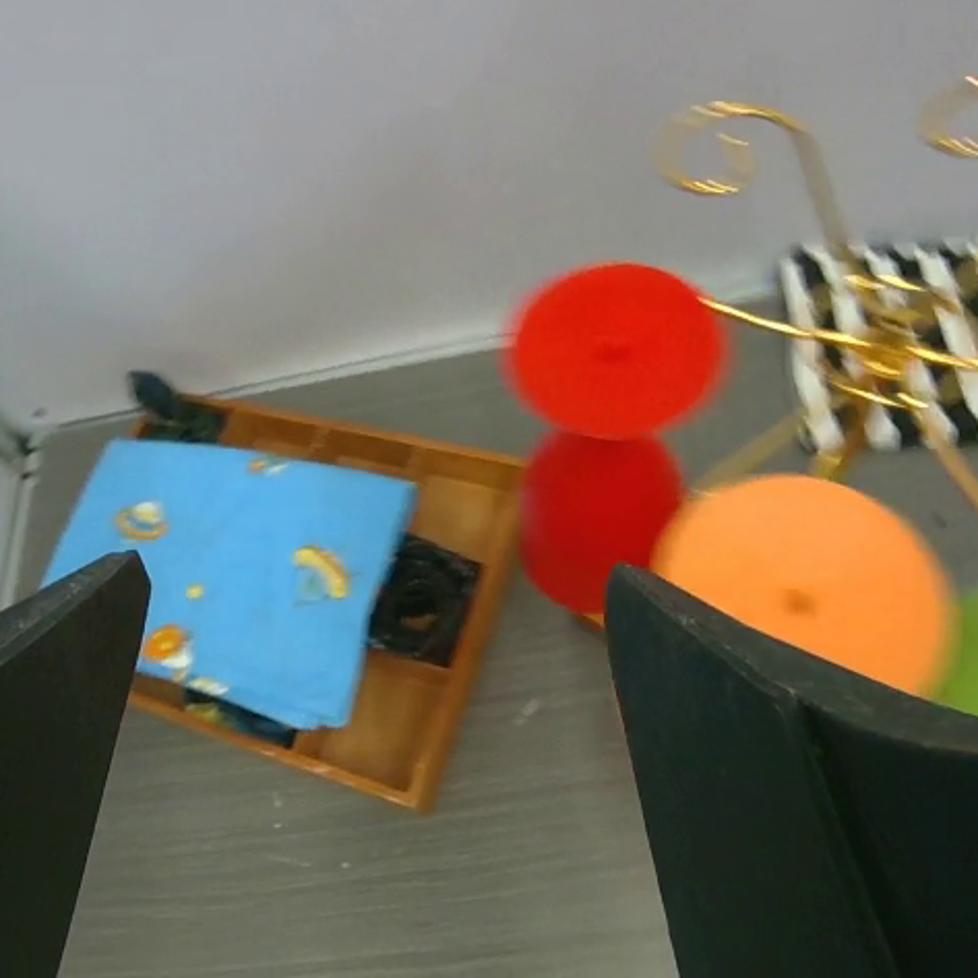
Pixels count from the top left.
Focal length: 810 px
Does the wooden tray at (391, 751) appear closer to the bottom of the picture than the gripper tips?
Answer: yes
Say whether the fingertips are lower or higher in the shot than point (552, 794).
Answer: higher
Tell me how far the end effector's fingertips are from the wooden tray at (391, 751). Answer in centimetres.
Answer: 44.7 centimeters
